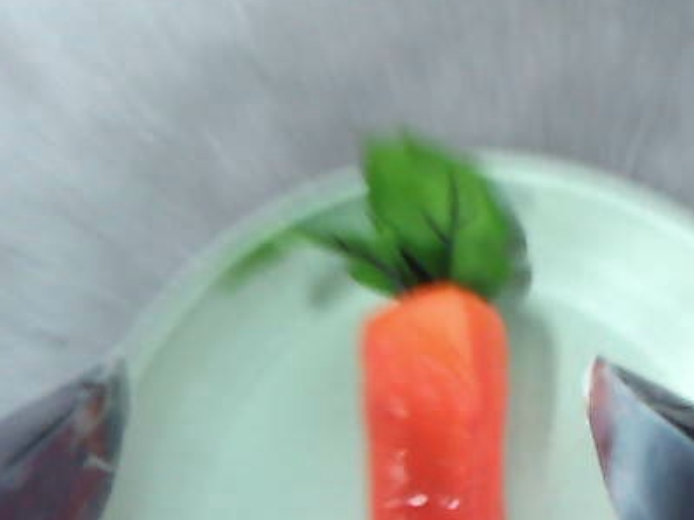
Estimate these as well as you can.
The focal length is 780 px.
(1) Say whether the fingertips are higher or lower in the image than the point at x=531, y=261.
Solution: lower
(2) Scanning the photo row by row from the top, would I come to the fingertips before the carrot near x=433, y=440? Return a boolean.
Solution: true
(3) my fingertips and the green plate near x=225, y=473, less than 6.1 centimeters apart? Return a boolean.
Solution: false
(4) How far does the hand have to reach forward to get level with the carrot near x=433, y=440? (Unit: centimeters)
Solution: 3.7 centimeters
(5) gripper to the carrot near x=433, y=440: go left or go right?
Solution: right
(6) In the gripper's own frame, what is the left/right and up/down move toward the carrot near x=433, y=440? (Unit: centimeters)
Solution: right by 1.7 centimeters, down by 4.0 centimeters
